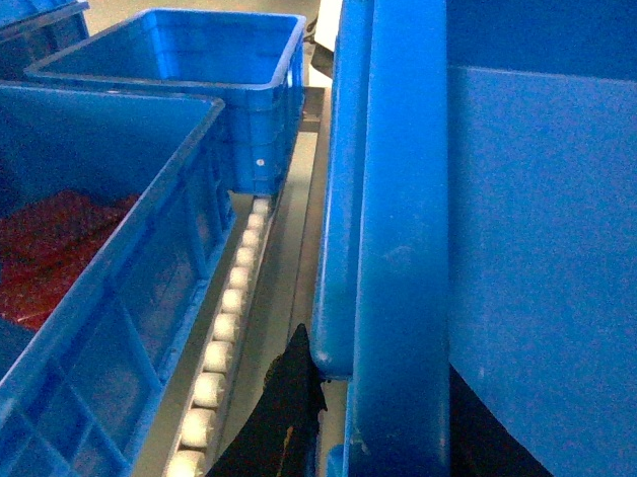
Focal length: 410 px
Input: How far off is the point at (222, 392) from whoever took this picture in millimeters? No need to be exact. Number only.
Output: 372
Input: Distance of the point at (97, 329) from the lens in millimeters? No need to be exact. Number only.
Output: 265
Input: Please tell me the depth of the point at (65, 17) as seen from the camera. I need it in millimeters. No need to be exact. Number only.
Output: 819
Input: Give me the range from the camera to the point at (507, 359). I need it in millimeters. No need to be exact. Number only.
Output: 214
